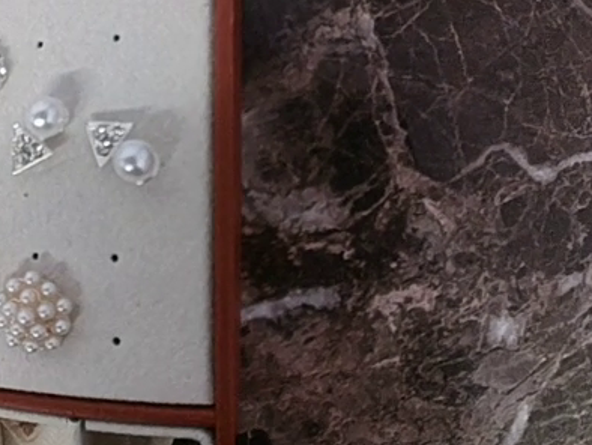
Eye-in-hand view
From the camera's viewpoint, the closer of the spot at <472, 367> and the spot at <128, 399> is the spot at <128, 399>.
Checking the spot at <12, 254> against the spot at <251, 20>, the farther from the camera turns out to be the spot at <251, 20>.
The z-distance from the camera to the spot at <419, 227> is 10.7 cm.
